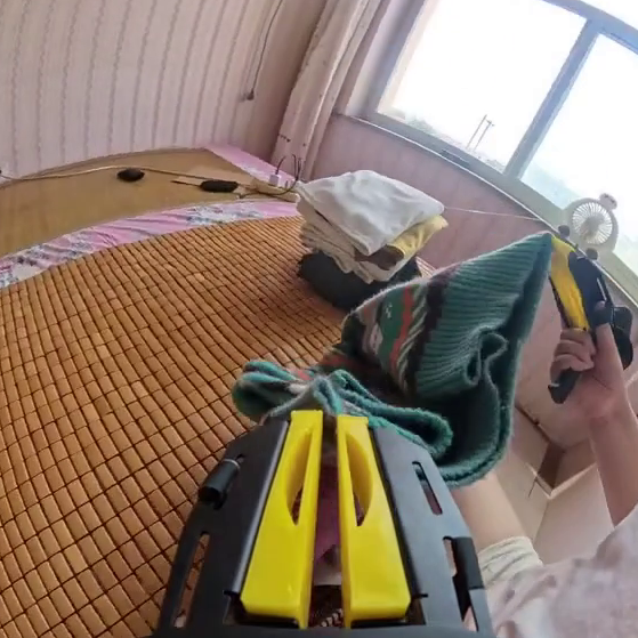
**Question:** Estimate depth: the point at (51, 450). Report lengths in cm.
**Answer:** The point at (51, 450) sits about 42.0 cm away.

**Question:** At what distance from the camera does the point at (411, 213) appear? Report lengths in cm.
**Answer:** It's roughly 94.4 cm from the lens.

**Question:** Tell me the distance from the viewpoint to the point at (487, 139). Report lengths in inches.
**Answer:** Its depth is about 71.9 in.

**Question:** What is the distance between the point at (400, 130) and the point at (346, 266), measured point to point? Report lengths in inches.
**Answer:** 67.2 in

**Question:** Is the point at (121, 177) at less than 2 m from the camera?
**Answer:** yes

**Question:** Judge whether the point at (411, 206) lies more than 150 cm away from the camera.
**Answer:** no

